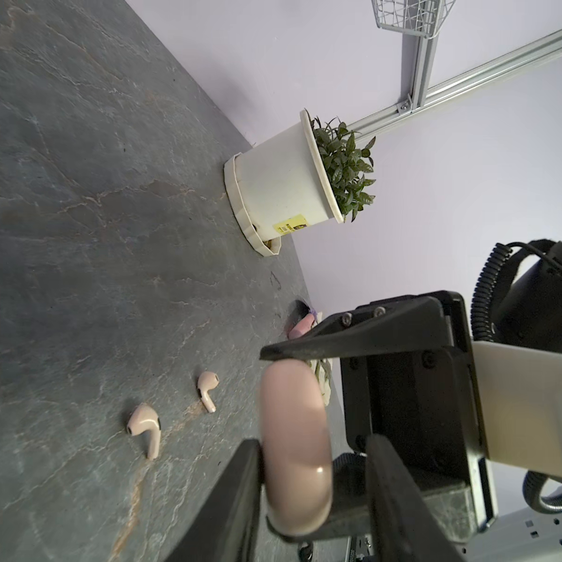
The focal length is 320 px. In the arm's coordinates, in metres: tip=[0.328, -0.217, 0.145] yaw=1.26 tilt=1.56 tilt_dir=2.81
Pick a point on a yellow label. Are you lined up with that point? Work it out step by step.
Yellow label: at (294, 223)
Spot straight below the gripper: (307, 455)
Gap right in the picture ≈ 0.058 m, after correcting for the viewing angle (in raw pixels, the point is left of the landing spot)
Gap up in the picture ≈ 0.407 m
Picture right, in the arm's axes = (cos(yaw), sin(yaw)) = (cos(1.26), sin(1.26)) = (0.306, 0.952)
Picture up, in the arm's axes = (-sin(yaw), cos(yaw)) = (-0.952, 0.306)
Move = gap right × picture right + gap up × picture up = 0.058 × (0.306, 0.952) + 0.407 × (-0.952, 0.306) = (-0.370, 0.180) m
New position = tip + move = (0.328, -0.217) + (-0.370, 0.180) = (-0.042, -0.037) m
Distance to move = √((-0.370)² + 0.180²) = 0.411 m
Lined up (within 0.02 m)? 0.411 ≥ 0.02, so no
